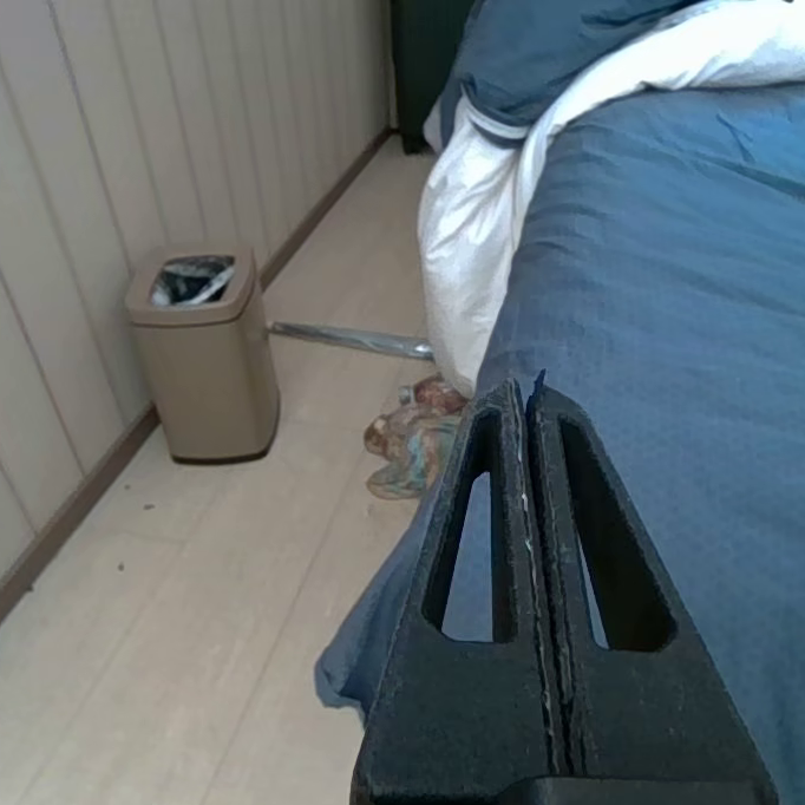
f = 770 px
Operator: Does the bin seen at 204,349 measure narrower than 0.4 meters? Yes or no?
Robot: yes
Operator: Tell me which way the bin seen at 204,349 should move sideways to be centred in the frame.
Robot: right
